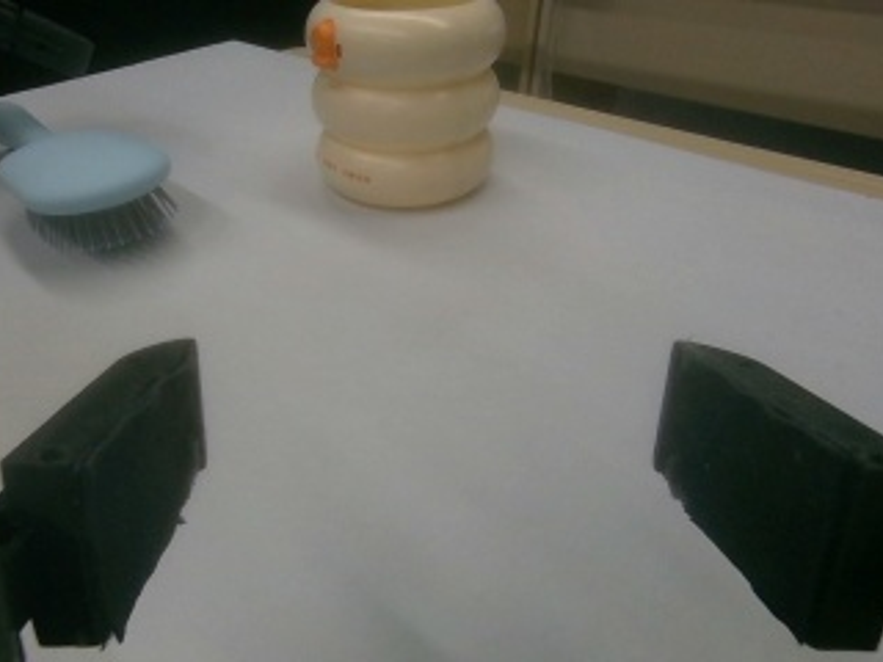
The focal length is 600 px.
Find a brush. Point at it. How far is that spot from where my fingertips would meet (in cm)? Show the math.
Where the fingertips would meet: pixel (424, 365), depth ≈ 11.2 cm
Brush: pixel (84, 175), depth ≈ 30.1 cm
Ahead = object depth - fingertip depth = 30.1 - 11.2 = 18.9 cm
Right of the fingertips ≈ -15.7 cm
Down from the fingertips ≈ -8.5 cm
Straight-line distance = √(ahead² + right² + down²) = √(18.9² + (-15.7)² + (-8.5)²) = 26.0 cm
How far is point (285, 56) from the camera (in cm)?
58.5
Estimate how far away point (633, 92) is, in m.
1.61
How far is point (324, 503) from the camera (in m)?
0.19
